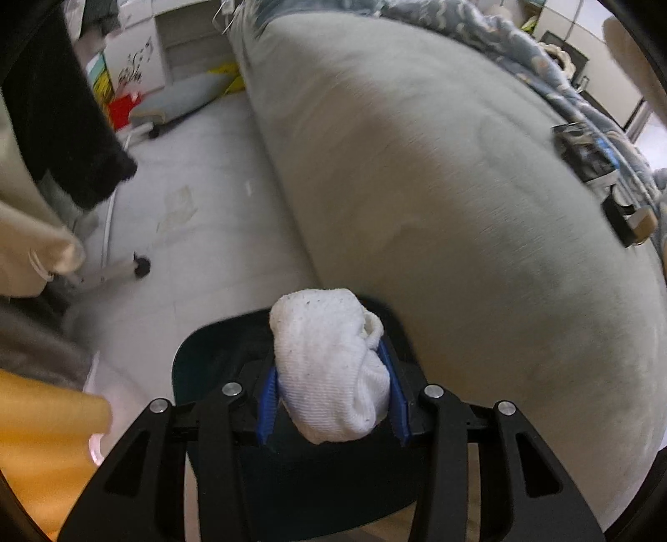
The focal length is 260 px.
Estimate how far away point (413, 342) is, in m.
0.212
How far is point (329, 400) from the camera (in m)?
0.081
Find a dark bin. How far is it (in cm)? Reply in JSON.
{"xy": [213, 359], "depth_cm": 23.5}
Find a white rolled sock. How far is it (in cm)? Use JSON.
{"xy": [332, 367], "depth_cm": 8.5}
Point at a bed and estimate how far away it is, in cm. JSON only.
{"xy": [438, 167], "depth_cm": 15.8}
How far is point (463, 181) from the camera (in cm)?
14.5
